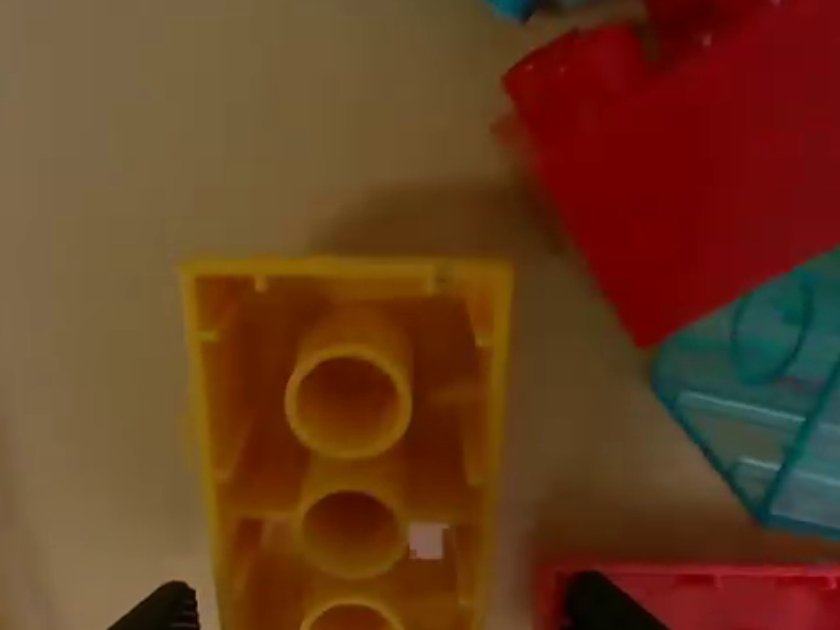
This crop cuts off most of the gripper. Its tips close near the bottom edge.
To get the tool pointing straight at the studded red brick at (739, 127), which way do I go and by how much?
Answer:
3.1cm to the right, 6.5cm up
How far back from the lens is the studded red brick at (739, 127)?
Answer:
About 6.1cm
